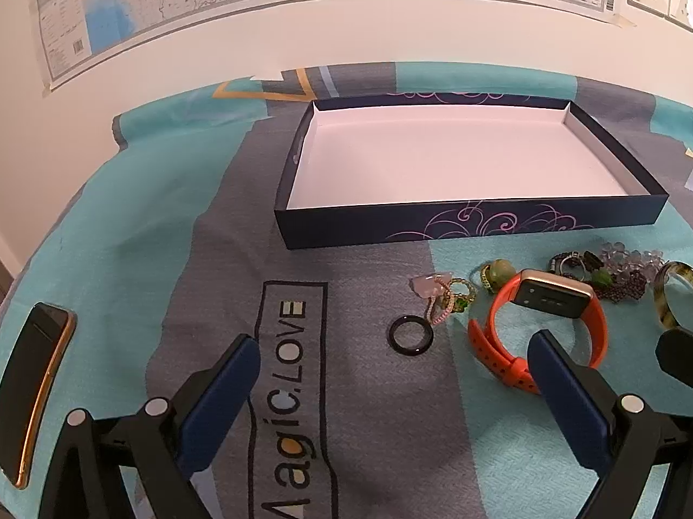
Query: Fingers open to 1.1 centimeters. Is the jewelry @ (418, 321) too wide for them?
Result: yes
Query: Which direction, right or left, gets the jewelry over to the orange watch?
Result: right
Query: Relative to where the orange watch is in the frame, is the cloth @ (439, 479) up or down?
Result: down
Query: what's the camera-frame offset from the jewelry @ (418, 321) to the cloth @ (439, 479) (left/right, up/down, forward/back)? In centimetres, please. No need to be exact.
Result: 1 centimeter to the right; 6 centimeters down; 6 centimeters back
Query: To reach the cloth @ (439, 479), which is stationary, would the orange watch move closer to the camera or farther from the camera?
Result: closer
